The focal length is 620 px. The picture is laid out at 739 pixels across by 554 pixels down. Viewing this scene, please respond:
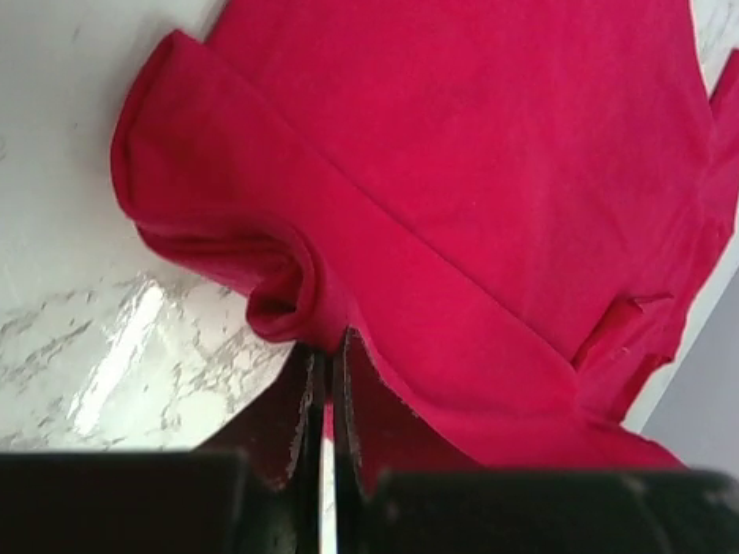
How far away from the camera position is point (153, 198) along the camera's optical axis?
0.531ft

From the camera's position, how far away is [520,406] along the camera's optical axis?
1.320 ft

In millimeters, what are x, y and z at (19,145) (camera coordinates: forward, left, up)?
(137, 80, 30)

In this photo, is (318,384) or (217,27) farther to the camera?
(217,27)

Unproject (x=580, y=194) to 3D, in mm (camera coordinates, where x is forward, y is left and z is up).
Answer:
(352, -118, 46)

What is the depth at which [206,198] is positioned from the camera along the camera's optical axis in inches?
6.83

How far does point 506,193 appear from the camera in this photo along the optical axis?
0.294 meters

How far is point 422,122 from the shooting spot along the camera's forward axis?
0.766 feet

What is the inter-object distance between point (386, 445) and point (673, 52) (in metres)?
0.358

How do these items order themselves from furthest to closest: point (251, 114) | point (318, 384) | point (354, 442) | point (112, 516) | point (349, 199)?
point (349, 199) → point (251, 114) → point (318, 384) → point (354, 442) → point (112, 516)

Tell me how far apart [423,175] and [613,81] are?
147 mm

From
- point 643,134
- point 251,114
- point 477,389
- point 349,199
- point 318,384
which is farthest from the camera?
point 643,134

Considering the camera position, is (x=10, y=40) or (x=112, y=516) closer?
(x=112, y=516)

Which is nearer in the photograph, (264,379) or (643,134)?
(264,379)

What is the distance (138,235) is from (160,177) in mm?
19

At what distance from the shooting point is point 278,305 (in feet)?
0.464

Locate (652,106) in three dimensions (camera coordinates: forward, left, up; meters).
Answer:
(0.372, -0.168, 0.101)

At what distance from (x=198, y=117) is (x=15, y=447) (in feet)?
0.348

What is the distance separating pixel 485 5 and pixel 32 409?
0.675ft

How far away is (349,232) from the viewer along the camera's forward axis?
0.229 m

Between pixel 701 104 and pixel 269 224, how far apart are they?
0.376 meters

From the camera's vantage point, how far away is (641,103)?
1.179ft

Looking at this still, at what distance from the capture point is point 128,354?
18.4 centimetres
